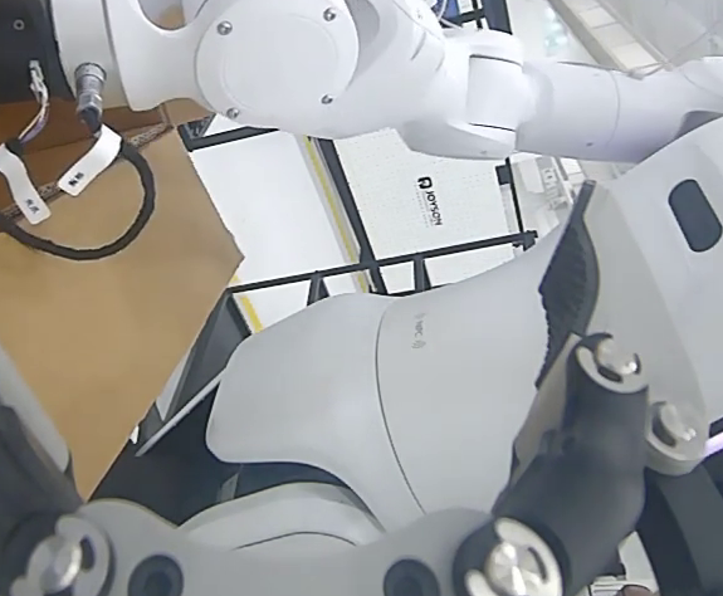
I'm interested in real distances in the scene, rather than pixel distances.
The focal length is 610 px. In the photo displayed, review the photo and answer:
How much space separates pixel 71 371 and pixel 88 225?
0.268 feet

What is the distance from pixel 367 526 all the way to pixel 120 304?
0.305m

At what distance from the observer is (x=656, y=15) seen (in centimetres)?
533.1

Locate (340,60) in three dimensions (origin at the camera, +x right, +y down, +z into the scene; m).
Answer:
(-0.008, -0.101, 0.249)

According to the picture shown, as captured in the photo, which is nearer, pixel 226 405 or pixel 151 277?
pixel 151 277

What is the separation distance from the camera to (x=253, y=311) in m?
2.405

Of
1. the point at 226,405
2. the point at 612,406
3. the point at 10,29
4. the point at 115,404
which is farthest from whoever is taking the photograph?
the point at 226,405

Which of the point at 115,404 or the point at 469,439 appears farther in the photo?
the point at 469,439

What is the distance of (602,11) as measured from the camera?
5585 mm

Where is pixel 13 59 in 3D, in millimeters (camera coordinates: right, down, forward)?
(-149, -99, 227)

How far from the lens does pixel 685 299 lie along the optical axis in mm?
402

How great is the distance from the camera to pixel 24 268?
26.0 centimetres

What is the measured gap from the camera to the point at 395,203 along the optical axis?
3.749m

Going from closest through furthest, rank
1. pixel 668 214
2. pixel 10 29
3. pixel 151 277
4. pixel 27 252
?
pixel 10 29
pixel 27 252
pixel 151 277
pixel 668 214

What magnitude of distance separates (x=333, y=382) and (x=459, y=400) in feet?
0.372

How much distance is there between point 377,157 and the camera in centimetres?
354.5

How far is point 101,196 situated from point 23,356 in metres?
0.115

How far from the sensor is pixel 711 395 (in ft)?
1.265

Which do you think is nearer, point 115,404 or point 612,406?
point 612,406

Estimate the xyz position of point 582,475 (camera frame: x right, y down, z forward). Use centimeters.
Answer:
(2.6, 2.0, 7.9)

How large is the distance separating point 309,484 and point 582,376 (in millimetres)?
506

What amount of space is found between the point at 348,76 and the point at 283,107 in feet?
0.107

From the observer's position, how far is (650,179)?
478 millimetres
